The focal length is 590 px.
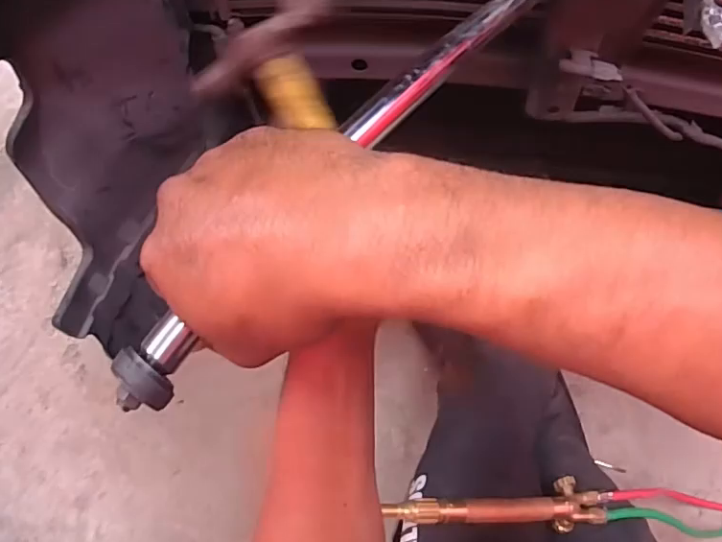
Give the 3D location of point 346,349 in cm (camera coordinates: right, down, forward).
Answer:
(-0.8, 4.4, 33.4)

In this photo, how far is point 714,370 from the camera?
159mm

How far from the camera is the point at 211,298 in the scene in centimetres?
21.8

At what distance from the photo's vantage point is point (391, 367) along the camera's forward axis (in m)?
1.00

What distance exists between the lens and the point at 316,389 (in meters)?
0.33

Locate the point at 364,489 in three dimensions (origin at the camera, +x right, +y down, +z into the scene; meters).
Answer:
(-0.002, 0.132, 0.343)

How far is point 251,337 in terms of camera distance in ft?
0.74

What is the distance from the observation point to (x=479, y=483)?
61.6 cm

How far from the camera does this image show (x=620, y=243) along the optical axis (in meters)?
0.17

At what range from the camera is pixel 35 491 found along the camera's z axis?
999 millimetres

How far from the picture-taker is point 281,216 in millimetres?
203

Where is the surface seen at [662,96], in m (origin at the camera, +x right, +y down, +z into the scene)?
(0.262, -0.166, 0.463)
